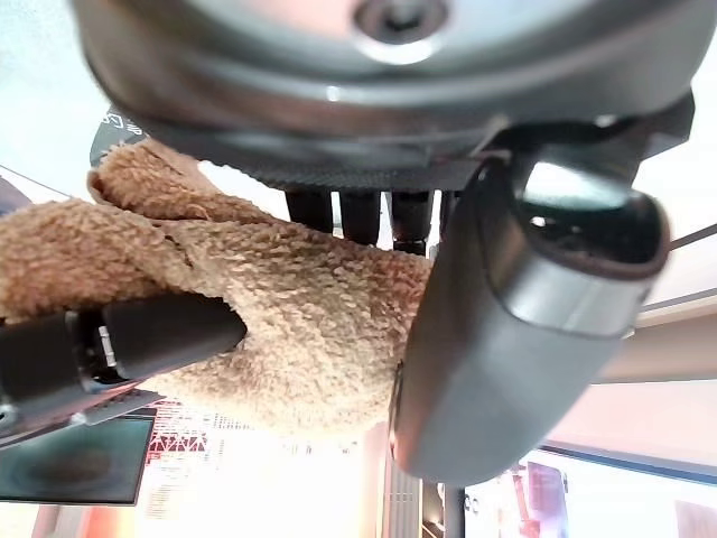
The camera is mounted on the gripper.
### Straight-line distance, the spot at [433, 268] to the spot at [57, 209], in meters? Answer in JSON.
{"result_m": 0.097}

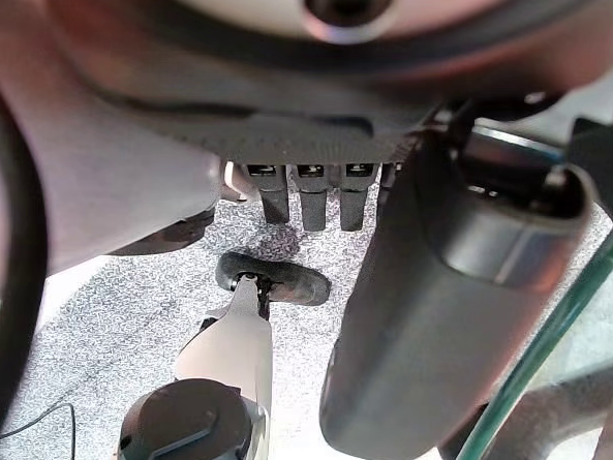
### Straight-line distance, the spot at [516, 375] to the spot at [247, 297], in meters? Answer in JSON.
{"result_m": 0.398}

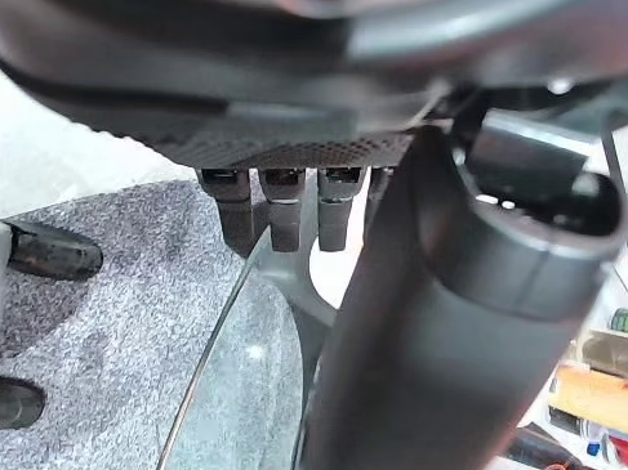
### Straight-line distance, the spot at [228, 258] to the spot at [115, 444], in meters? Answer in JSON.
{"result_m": 0.358}

